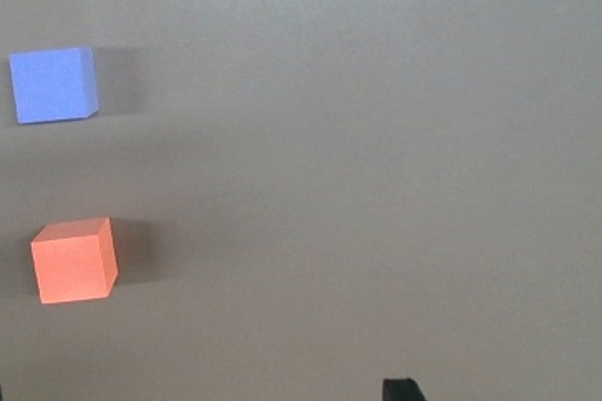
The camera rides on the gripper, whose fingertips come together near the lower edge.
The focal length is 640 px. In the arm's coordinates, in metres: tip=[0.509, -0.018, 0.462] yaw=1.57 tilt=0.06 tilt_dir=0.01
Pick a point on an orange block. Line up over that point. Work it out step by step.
Orange block: at (75, 264)
Going straight down, the gripper lands at: (219, 134)
Error right in the image ≈ -0.131 m
Error up in the image ≈ -0.108 m
Image right, in the arm's axes = (cos(yaw), sin(yaw)) = (cos(1.57), sin(1.57)) = (0.001, 1.000)
Image up, in the arm's axes = (-sin(yaw), cos(yaw)) = (-1.000, 0.001)
Move = error right × image right + error up × image up = -0.131 × (0.001, 1.000) + (-0.108) × (-1.000, 0.001) = (0.108, -0.131) m
New position = tip + move = (0.509, -0.018) + (0.108, -0.131) = (0.617, -0.149) m
Length of the move = √(0.108² + (-0.131)²) = 0.170 m
Lined up before moving (within 0.02 m)? 0.170 ≥ 0.02, so no
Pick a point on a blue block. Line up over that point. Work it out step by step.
Blue block: at (53, 82)
Going straight down, the gripper lands at: (219, 134)
Error right in the image ≈ -0.140 m
Error up in the image ≈ 0.056 m
Image right, in the arm's axes = (cos(yaw), sin(yaw)) = (cos(1.57), sin(1.57)) = (0.001, 1.000)
Image up, in the arm's axes = (-sin(yaw), cos(yaw)) = (-1.000, 0.001)
Move = error right × image right + error up × image up = -0.140 × (0.001, 1.000) + 0.056 × (-1.000, 0.001) = (-0.056, -0.140) m
New position = tip + move = (0.509, -0.018) + (-0.056, -0.140) = (0.453, -0.158) m
Length of the move = √((-0.056)² + (-0.140)²) = 0.151 m
Lined up before moving (within 0.02 m)? 0.151 ≥ 0.02, so no
